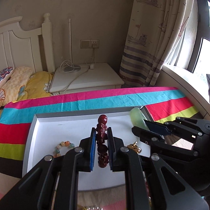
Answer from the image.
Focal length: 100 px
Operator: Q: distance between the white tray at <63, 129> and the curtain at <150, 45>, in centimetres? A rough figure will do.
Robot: The 3D distance between the white tray at <63, 129> and the curtain at <150, 45> comes to 75 cm.
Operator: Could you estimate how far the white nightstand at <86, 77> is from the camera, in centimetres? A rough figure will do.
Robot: The white nightstand at <86, 77> appears at a camera distance of 69 cm.
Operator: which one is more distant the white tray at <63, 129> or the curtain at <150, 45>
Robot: Comparing the white tray at <63, 129> with the curtain at <150, 45>, the object at greater depth is the curtain.
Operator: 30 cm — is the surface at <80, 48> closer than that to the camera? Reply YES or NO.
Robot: NO
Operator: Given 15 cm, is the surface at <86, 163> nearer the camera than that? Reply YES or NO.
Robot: YES
